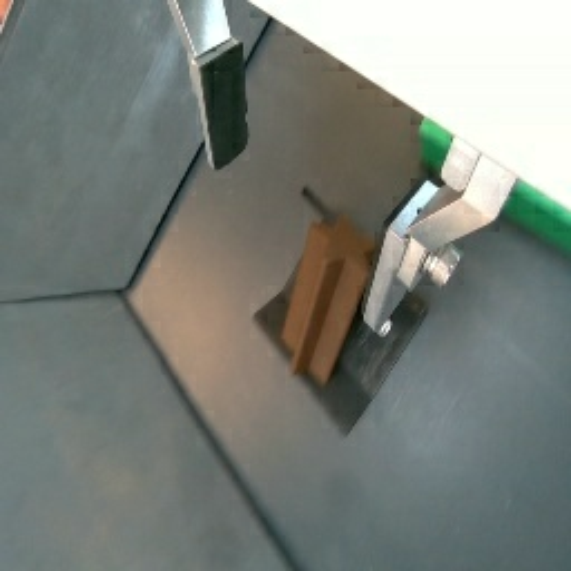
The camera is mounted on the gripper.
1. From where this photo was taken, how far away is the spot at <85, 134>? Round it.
It's 0.39 meters away.
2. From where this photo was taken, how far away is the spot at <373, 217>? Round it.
It's 0.34 meters away.
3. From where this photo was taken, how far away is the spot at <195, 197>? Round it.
It's 0.42 meters away.
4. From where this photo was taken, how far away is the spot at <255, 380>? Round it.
It's 0.37 meters away.
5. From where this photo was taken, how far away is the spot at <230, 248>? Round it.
It's 0.40 meters away.
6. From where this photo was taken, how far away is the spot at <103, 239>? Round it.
It's 0.43 meters away.
